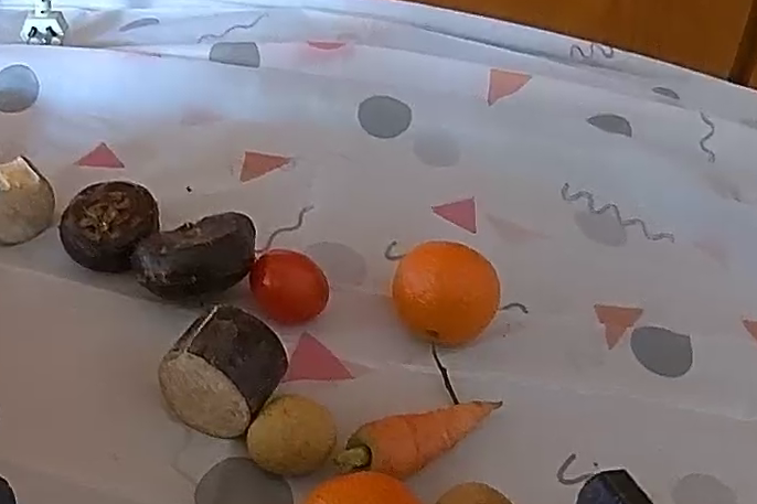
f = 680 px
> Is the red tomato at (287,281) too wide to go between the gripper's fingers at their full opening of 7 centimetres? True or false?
False
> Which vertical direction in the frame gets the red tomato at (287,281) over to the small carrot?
Down
